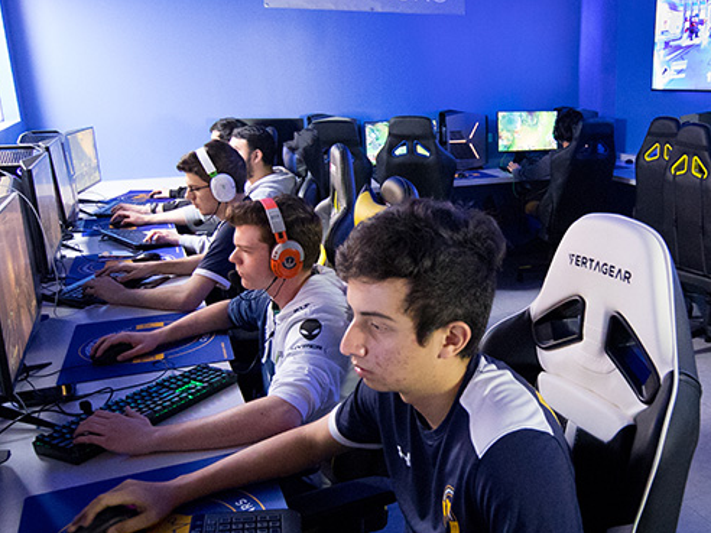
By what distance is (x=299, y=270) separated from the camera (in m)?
1.87

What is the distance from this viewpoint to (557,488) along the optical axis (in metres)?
0.88

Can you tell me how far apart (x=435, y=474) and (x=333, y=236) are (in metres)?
1.80

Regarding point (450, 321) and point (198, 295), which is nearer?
point (450, 321)

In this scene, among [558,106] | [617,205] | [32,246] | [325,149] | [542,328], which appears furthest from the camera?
[558,106]

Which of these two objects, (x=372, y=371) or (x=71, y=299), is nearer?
(x=372, y=371)

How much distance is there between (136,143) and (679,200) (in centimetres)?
389

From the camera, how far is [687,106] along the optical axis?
5292mm

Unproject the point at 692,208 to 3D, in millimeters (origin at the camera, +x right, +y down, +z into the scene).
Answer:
(1734, -296, 3302)

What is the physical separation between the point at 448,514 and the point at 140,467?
2.27ft

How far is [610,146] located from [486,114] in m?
1.69

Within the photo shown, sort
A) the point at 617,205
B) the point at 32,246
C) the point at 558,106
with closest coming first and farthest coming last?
the point at 32,246, the point at 617,205, the point at 558,106

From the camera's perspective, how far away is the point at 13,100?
5120 mm

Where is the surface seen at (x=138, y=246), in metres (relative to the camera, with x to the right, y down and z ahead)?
(-0.93, -0.10, 3.43)

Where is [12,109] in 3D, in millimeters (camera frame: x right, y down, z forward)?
(-2158, -1047, 5090)

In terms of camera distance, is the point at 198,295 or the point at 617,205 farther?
the point at 617,205

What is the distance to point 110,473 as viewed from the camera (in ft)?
4.78

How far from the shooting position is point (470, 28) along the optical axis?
19.3ft

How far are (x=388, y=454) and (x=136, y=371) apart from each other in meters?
0.94

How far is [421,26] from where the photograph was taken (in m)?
5.76

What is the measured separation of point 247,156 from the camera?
4012 mm

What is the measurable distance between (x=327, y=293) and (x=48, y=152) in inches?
69.4

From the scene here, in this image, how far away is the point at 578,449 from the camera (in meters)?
1.11
